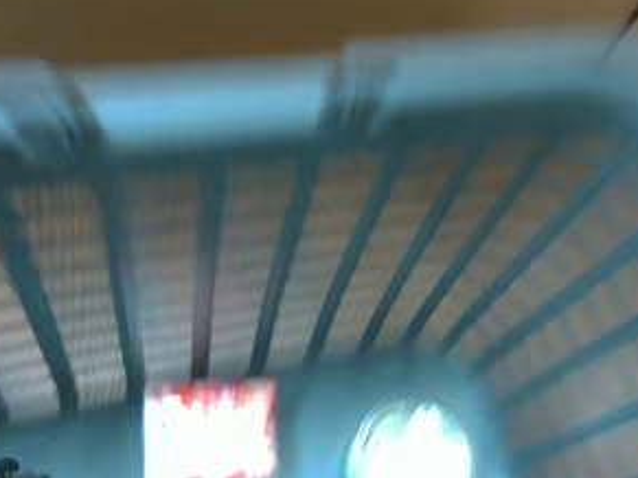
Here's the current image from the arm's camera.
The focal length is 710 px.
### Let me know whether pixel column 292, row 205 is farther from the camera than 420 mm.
nope

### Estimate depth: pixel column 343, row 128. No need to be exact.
270 mm

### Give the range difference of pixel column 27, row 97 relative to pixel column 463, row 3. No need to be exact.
-222 mm

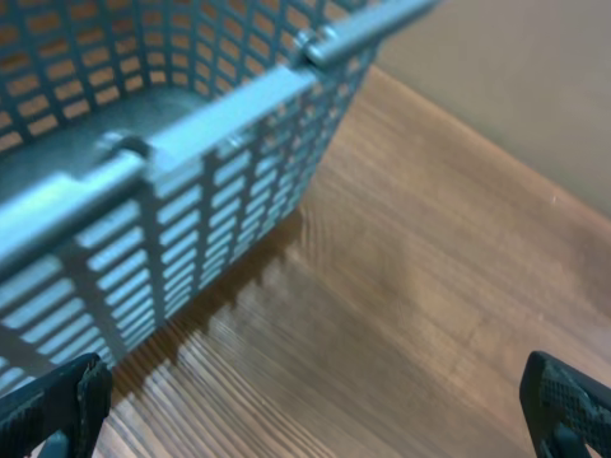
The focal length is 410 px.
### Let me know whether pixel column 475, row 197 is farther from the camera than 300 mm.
yep

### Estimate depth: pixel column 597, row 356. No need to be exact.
459 mm

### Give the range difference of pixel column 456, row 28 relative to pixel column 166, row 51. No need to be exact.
124 mm

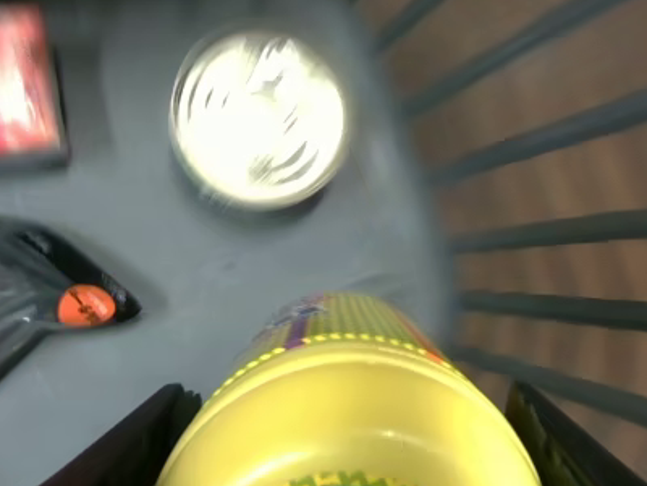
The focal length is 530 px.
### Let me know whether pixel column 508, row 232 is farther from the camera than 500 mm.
nope

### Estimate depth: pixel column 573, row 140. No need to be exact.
174 mm

